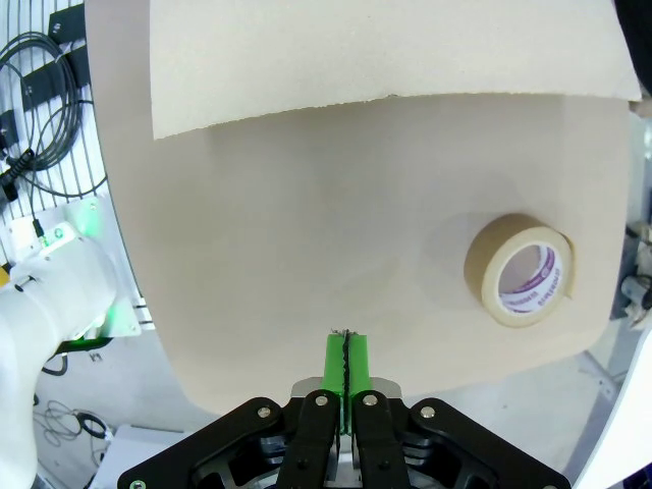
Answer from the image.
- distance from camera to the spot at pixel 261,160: 13.3 in
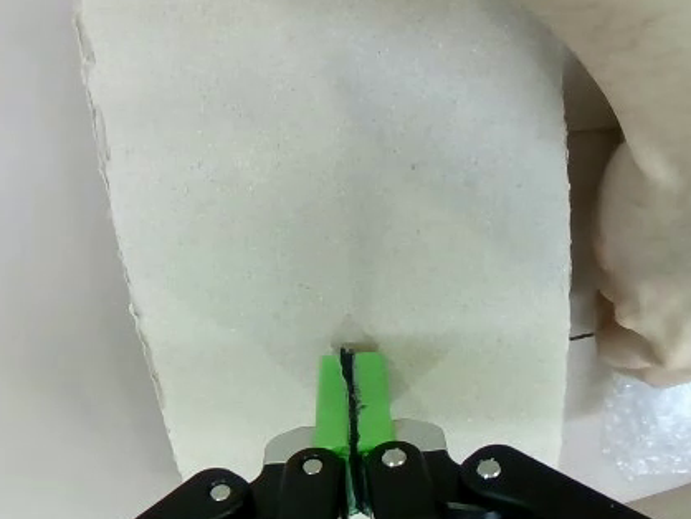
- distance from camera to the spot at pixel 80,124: 9.2 in
